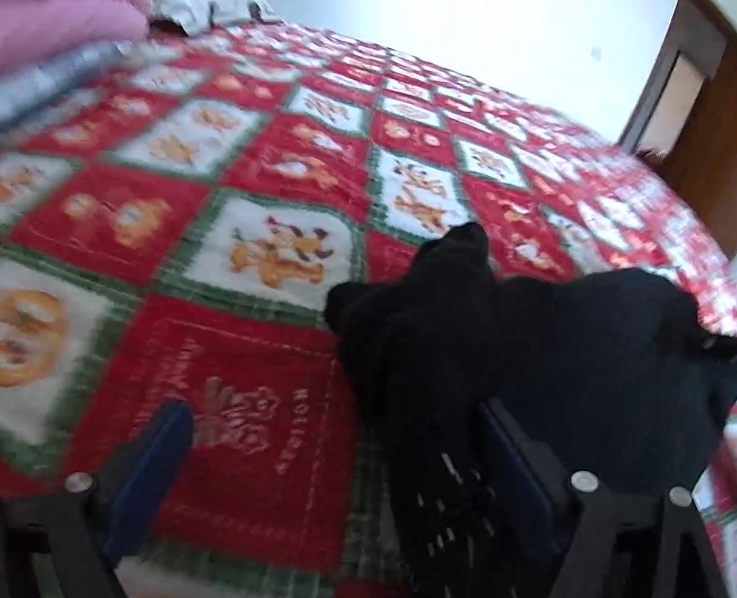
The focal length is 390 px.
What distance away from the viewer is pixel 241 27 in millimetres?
700

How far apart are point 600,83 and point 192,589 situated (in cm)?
260.6

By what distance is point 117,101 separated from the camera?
0.270 metres

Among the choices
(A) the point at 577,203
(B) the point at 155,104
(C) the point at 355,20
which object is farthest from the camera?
(C) the point at 355,20

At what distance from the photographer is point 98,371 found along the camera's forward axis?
0.111 m

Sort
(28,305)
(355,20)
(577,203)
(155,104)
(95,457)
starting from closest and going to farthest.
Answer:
(95,457) → (28,305) → (155,104) → (577,203) → (355,20)

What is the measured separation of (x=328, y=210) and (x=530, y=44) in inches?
84.99

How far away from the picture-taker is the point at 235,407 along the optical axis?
0.123m

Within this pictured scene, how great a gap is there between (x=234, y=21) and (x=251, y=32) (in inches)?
4.51

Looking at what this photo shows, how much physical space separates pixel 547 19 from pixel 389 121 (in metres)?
1.986

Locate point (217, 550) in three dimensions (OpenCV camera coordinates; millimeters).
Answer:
(-42, 74, 89)

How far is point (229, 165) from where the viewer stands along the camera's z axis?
9.07 inches

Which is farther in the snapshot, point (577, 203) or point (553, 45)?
point (553, 45)

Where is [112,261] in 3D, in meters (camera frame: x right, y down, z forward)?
(-0.115, -0.017, 0.146)

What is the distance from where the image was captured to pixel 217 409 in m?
0.120

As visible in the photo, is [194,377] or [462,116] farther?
[462,116]

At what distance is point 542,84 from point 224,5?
1.850 m

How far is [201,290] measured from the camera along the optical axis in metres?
0.152

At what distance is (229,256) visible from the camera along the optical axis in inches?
6.75

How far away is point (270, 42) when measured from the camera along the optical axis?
59.4 centimetres

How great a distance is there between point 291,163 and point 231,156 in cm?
4.3

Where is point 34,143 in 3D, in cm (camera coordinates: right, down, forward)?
(-24.9, -12.1, 19.1)
